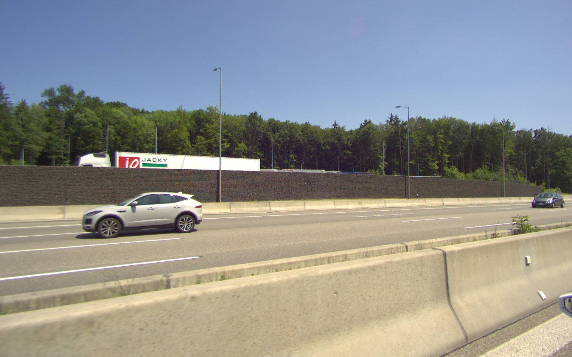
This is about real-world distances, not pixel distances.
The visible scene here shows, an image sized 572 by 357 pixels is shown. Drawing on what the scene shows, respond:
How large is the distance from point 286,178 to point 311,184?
3.18 m

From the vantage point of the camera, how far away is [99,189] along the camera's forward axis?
22153mm

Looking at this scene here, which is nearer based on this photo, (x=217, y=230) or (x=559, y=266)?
(x=559, y=266)

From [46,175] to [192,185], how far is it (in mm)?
10002

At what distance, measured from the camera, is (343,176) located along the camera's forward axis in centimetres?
3423

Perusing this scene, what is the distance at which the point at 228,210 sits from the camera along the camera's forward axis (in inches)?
508

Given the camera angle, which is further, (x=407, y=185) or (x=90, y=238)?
(x=407, y=185)

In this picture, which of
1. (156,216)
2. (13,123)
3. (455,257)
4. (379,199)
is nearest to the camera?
(455,257)

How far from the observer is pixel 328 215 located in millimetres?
18605

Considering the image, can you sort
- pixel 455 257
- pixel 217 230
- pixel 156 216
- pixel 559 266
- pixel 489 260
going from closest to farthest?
pixel 455 257
pixel 489 260
pixel 559 266
pixel 156 216
pixel 217 230

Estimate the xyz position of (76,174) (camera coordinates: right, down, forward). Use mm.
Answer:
(-15463, -414, 21405)

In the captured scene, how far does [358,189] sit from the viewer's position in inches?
1401

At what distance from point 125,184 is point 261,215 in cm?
1164

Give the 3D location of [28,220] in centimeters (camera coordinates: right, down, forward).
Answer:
(-1462, 216, 1650)

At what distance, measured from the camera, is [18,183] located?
19.8m

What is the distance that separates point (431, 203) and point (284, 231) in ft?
93.2

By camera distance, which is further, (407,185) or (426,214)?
(407,185)

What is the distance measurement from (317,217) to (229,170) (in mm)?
12295

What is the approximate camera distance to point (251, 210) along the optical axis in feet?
77.3

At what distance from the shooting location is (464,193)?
155 feet

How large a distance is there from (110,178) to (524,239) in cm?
2505

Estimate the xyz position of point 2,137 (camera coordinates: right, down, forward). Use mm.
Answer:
(-73426, -10680, 75373)

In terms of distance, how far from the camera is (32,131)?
78.0 metres
